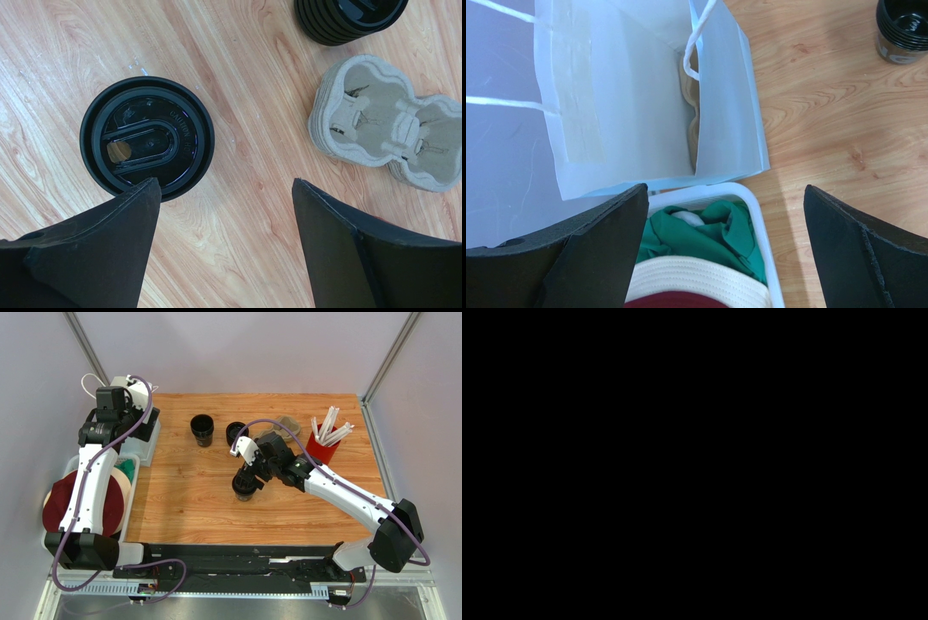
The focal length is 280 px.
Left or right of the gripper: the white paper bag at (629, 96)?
left
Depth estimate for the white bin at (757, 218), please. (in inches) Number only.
12.7
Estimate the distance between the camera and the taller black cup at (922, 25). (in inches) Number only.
13.1
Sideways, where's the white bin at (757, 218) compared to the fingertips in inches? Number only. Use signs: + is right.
1.4
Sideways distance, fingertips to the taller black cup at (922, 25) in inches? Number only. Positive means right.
9.2
